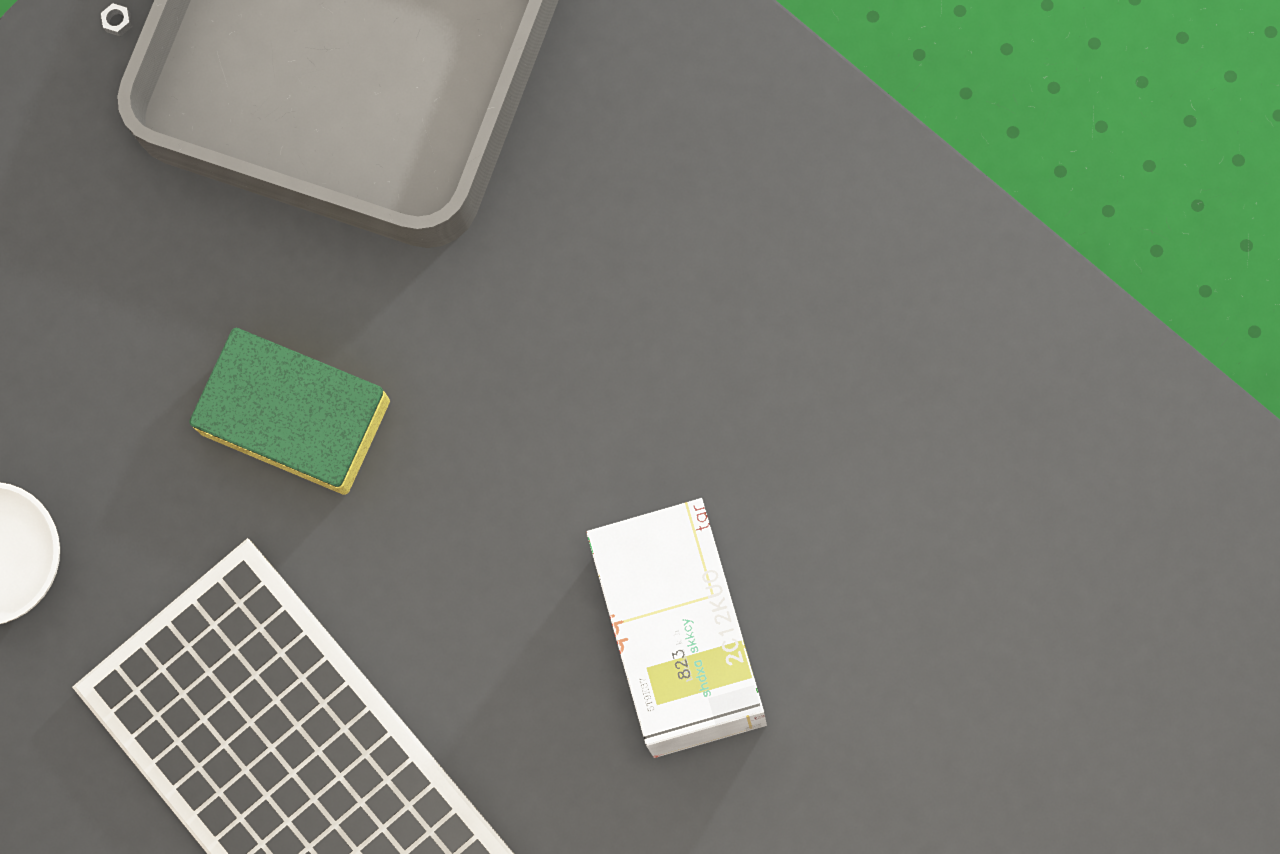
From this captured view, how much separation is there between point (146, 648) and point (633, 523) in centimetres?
29.3

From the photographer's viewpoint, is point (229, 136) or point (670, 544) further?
point (229, 136)

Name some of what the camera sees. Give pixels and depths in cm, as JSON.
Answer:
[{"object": "box", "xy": [676, 628], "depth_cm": 151.0}]

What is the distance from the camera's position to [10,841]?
5.185 feet

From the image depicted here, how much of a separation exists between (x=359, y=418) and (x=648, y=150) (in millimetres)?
235

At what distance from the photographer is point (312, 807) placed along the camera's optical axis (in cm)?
155.6

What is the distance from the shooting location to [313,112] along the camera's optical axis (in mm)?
1658

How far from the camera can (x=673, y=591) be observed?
1.515 meters

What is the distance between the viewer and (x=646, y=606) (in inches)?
59.61

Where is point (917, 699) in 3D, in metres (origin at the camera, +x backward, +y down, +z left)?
(-1.562, 0.153, -0.156)

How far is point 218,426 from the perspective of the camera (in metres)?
1.594

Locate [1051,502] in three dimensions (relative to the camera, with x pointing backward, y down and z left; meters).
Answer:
(-1.581, 0.043, -0.234)

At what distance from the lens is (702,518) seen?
1522mm

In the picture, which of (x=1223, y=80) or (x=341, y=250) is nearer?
(x=341, y=250)

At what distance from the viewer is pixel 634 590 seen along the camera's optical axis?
4.975 ft

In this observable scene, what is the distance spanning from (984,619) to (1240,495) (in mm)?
161

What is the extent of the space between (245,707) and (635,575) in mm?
239

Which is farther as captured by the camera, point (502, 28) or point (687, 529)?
point (502, 28)
